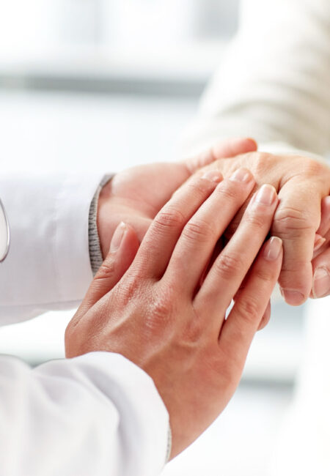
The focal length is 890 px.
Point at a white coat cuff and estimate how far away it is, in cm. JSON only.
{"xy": [74, 235], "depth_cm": 53.2}
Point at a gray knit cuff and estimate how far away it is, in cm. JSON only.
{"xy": [94, 229], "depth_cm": 53.4}
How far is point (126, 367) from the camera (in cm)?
39.2
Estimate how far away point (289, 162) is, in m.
0.53
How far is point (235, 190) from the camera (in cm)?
48.8
